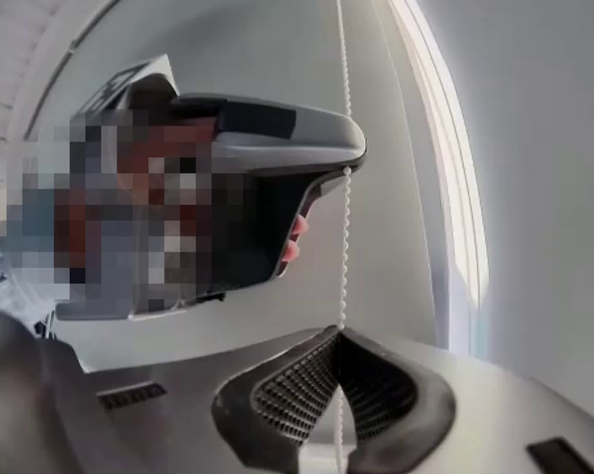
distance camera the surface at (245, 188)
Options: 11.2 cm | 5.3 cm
11.2 cm
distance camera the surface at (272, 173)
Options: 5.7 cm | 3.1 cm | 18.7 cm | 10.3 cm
10.3 cm
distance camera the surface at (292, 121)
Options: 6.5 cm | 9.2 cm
9.2 cm
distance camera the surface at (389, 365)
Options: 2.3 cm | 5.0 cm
5.0 cm
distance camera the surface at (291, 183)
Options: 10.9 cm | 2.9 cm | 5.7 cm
10.9 cm
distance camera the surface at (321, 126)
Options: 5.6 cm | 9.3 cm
9.3 cm
